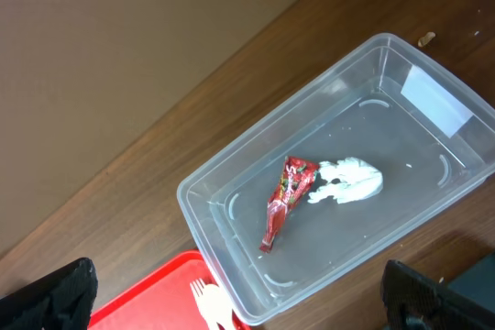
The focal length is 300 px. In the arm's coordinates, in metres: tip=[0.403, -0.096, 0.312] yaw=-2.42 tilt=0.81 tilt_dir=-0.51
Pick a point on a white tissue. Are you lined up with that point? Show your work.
White tissue: at (360, 177)
Where the gripper would land, going straight down: (321, 266)
Error right in the image: about 0.057 m
Error up in the image: about 0.104 m
Image right, in the arm's axes = (cos(yaw), sin(yaw)) = (cos(-2.42), sin(-2.42)) = (-0.751, -0.661)
Image up, in the arm's axes = (-sin(yaw), cos(yaw)) = (0.661, -0.751)
Move = error right * image right + error up * image up = 0.057 * (-0.751, -0.661) + 0.104 * (0.661, -0.751) = (0.026, -0.116) m
Target = tip + move = (0.403, -0.096) + (0.026, -0.116) = (0.429, -0.212) m
Distance to move = sqrt(0.026^2 + (-0.116)^2) = 0.119 m
Lined up (within 0.02 m)? 0.119 >= 0.02, so no
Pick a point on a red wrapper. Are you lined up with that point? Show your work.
Red wrapper: at (301, 170)
Where the gripper would land, going straight down: (321, 266)
Error right in the image: about -0.016 m
Error up in the image: about 0.124 m
Image right, in the arm's axes = (cos(yaw), sin(yaw)) = (cos(-2.42), sin(-2.42)) = (-0.751, -0.661)
Image up, in the arm's axes = (-sin(yaw), cos(yaw)) = (0.661, -0.751)
Move = error right * image right + error up * image up = -0.016 * (-0.751, -0.661) + 0.124 * (0.661, -0.751) = (0.094, -0.083) m
Target = tip + move = (0.403, -0.096) + (0.094, -0.083) = (0.497, -0.179) m
Distance to move = sqrt(0.094^2 + (-0.083)^2) = 0.125 m
Lined up (within 0.02 m)? 0.125 >= 0.02, so no
